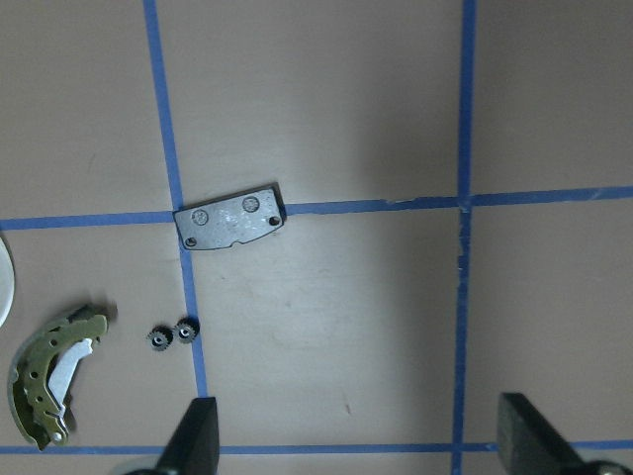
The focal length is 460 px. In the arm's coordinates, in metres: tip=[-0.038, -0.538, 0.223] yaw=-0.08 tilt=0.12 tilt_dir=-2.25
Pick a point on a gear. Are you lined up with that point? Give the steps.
Gear: at (188, 329)
Where the gripper would land: (353, 247)
Error right in the picture ~ -0.149 m
Error up in the picture ~ -0.072 m
Picture right, in the arm's axes = (cos(yaw), sin(yaw)) = (cos(-0.08), sin(-0.08)) = (0.997, -0.080)
Picture up, in the arm's axes = (-sin(yaw), cos(yaw)) = (0.080, 0.997)
Move = error right * picture right + error up * picture up = -0.149 * (0.997, -0.080) + (-0.072) * (0.080, 0.997) = (-0.154, -0.060) m
New position = tip + move = (-0.038, -0.538) + (-0.154, -0.060) = (-0.192, -0.598) m
Length of the move = sqrt((-0.154)**2 + (-0.060)**2) = 0.165 m
Lined up (within 0.02 m)? 0.165 >= 0.02, so no
